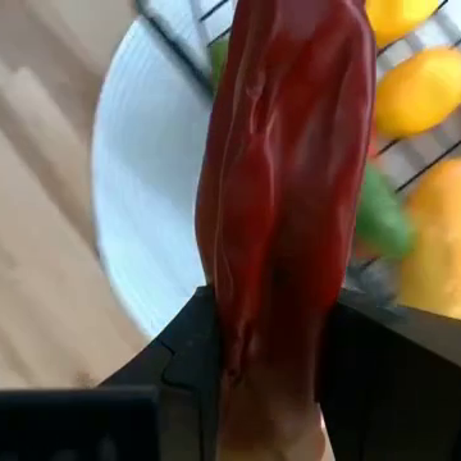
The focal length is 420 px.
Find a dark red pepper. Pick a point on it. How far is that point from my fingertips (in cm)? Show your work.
Where the fingertips would meet: at (258, 302), depth ≈ 10.9 cm
Dark red pepper: at (291, 121), depth ≈ 8.0 cm
Forward = object depth - fingertip depth = 8.0 - 10.9 = -2.9 cm
Right of the fingertips ≈ 0.4 cm
Down from the fingertips ≈ -4.0 cm
Straight-line distance = √(forward² + right² + down²) = √((-2.9)² + 0.4² + (-4.0)²) = 5.0 cm
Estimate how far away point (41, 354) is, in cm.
30.9
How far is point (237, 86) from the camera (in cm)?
8.4
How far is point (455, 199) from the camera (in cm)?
24.5
